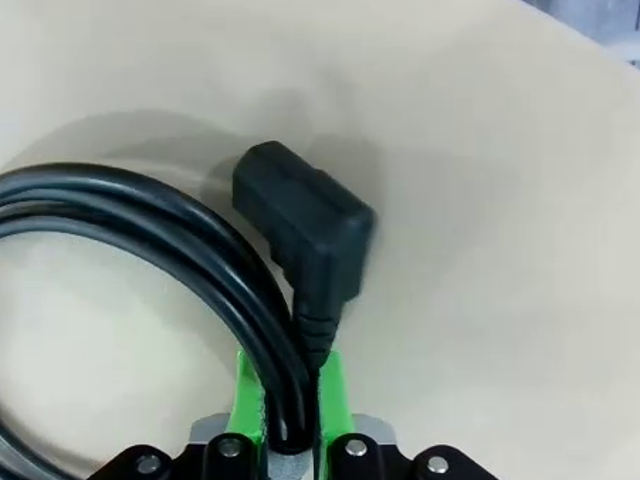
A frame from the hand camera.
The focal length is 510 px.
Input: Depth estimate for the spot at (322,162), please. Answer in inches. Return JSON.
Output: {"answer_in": 5.7}
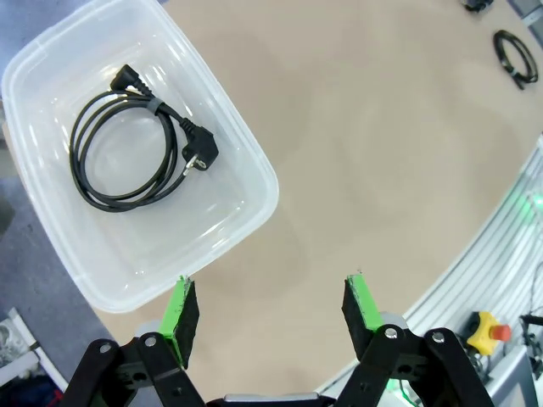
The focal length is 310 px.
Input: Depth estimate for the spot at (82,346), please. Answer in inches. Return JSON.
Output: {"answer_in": 43.6}
